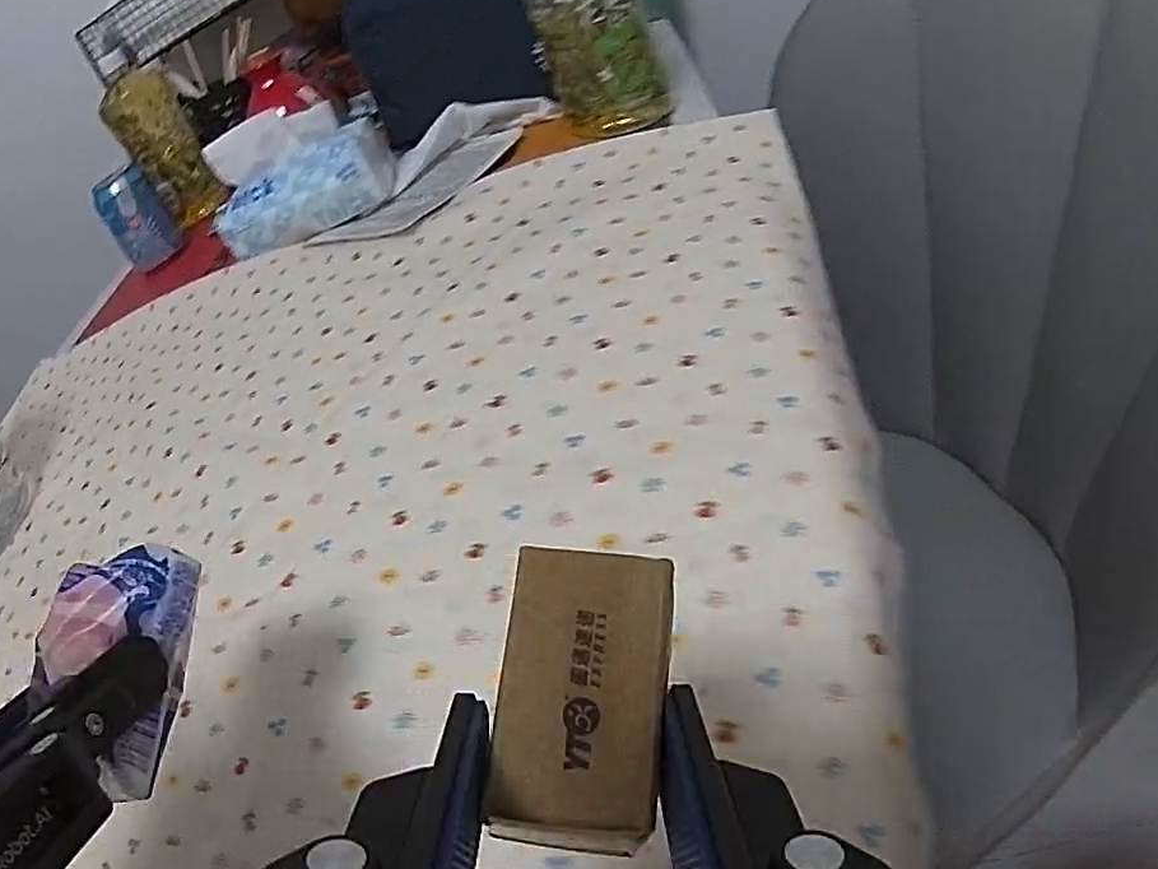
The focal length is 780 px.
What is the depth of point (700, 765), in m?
0.095
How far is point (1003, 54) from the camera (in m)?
0.409
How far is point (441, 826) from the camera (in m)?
0.084
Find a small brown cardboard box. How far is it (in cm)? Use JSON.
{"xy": [590, 622], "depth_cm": 11.9}
